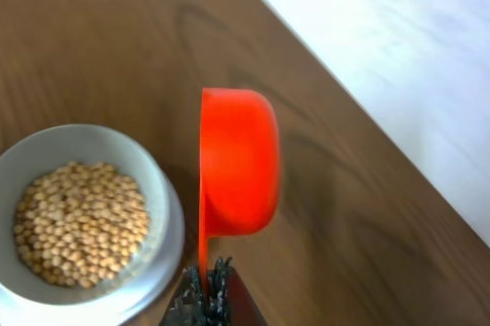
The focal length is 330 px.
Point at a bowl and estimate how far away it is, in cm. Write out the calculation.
Pixel: (89, 144)
Edges: (28, 136), (110, 292)
Apparent span = √((110 − 28)² + (292 − 136)²) = 176 px
Physical span ≈ 11.9 cm
Depth = focal length × physical span ÷ apparent span = 330 × 11.9 ÷ 176 = 22.3 cm
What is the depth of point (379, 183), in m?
0.34
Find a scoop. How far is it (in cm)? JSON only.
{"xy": [239, 142], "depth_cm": 9.9}
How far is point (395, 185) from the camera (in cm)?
34.4
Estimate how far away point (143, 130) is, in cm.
32.6
